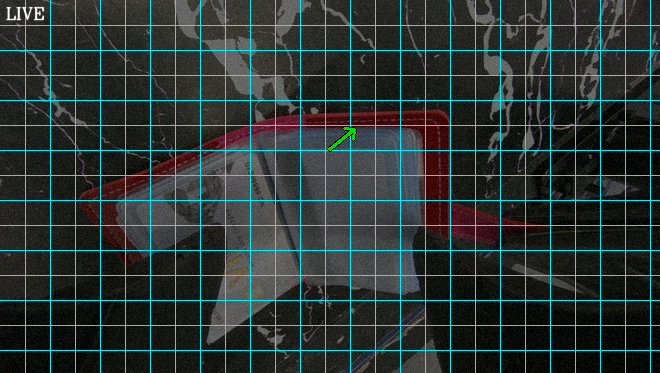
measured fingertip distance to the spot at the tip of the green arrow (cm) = 4.7
